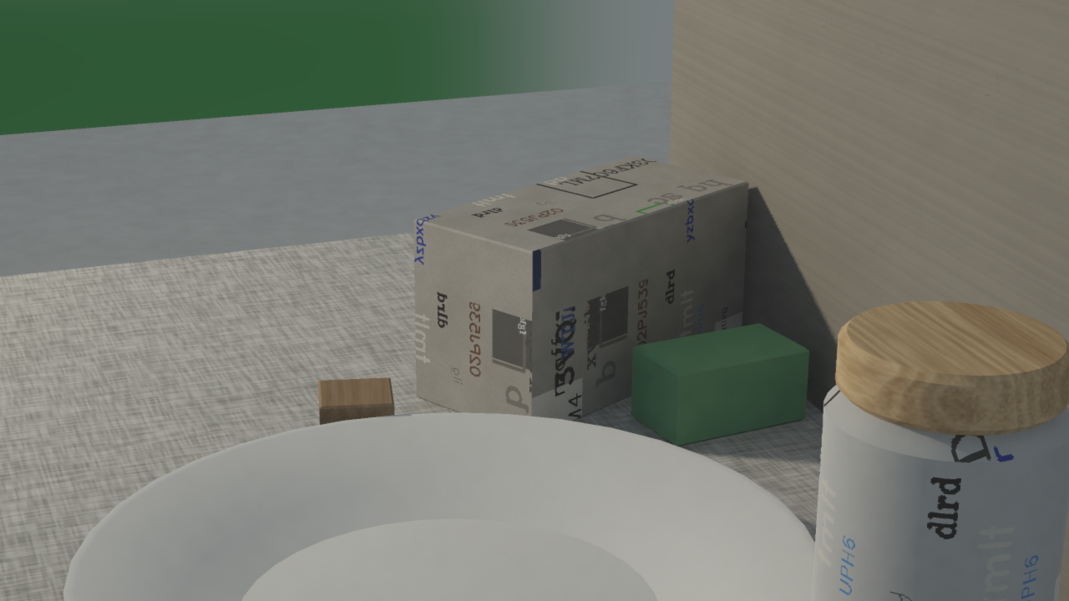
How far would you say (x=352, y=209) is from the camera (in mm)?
4233

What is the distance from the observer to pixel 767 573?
554mm

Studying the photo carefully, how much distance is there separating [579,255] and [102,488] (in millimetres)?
194

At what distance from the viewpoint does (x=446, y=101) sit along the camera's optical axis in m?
5.289

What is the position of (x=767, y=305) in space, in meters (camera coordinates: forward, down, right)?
(0.761, 0.002, 0.097)

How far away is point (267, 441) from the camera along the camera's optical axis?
2.073 ft

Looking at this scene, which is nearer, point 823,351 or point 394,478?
point 394,478

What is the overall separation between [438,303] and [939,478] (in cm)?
31.3

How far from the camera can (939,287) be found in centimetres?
61.9

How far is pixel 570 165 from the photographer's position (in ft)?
15.138

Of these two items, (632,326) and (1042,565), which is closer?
(1042,565)

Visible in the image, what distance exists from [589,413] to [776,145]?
13.4cm

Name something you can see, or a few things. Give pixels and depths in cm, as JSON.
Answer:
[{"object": "jar", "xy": [944, 457], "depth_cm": 42.5}, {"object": "block", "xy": [719, 384], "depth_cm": 68.4}]

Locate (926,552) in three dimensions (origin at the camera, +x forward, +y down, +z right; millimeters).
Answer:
(433, 60, 93)

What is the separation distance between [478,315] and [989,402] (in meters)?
0.300

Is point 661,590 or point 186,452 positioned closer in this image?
point 661,590

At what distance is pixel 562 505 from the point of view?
61.9 cm

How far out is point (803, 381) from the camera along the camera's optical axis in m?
0.703
